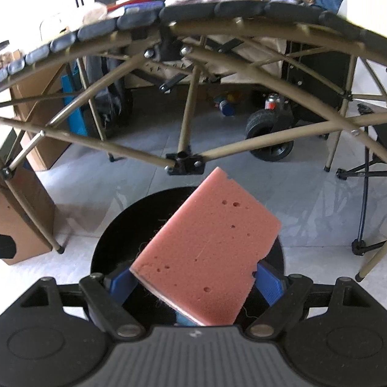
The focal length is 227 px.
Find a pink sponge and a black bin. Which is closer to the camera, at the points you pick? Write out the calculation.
Pink sponge: at (211, 252), depth ~ 12.6 cm
Black bin: at (111, 244), depth ~ 27.2 cm
Depths: 12.6 < 27.2
Closer: pink sponge
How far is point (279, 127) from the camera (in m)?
0.65
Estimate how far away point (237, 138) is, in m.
0.87
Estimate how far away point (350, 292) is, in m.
0.07
